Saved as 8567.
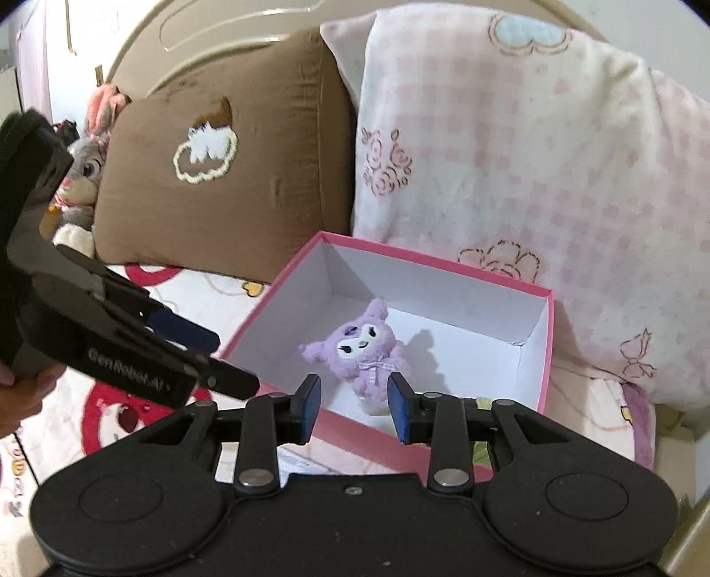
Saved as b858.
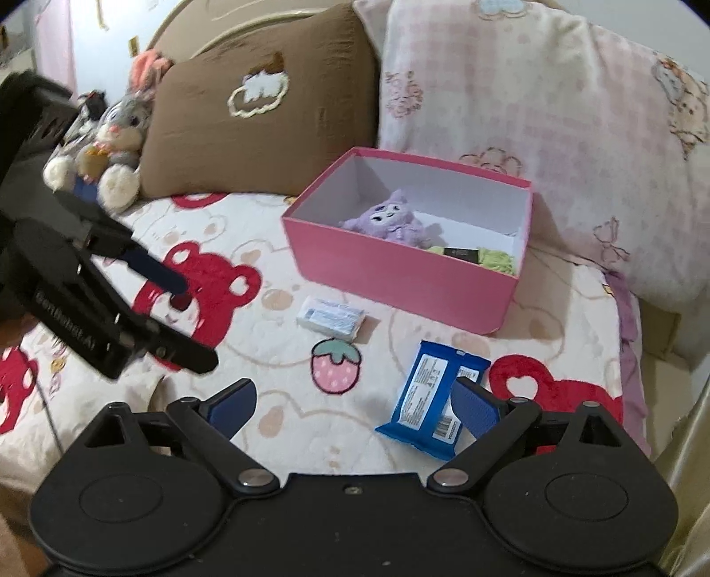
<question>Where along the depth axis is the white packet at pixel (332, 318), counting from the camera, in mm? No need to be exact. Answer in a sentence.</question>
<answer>The camera is 400 mm from the white packet at pixel (332, 318).</answer>
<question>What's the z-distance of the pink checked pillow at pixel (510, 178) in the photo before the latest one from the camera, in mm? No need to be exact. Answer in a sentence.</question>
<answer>It's about 277 mm away.</answer>
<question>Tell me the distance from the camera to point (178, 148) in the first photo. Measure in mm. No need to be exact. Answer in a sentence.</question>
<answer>I'd say 424 mm.</answer>
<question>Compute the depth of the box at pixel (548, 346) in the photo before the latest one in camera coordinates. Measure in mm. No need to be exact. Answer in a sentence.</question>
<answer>The depth is 268 mm.</answer>
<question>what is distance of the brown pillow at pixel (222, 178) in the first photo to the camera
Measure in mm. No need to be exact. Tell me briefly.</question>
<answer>Around 402 mm.</answer>
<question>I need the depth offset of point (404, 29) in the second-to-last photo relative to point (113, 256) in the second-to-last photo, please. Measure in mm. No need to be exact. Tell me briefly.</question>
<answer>Looks like -341 mm.</answer>
